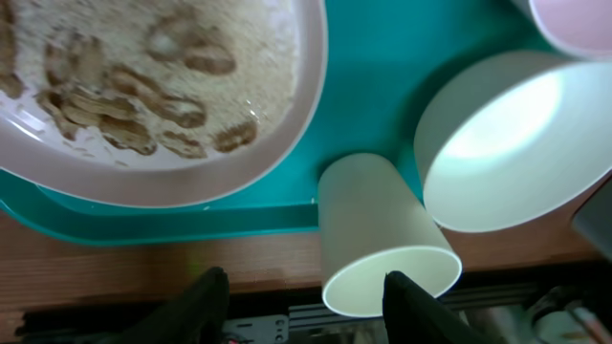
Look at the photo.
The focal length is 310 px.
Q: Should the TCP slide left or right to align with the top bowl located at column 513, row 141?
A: Right
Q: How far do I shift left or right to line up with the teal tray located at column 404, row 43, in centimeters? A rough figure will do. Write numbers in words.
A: Five centimetres to the right
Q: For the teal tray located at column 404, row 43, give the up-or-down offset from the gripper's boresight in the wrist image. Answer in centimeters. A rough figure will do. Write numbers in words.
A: Six centimetres up
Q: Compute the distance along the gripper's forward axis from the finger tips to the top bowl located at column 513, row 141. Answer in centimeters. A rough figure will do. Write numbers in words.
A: Fourteen centimetres
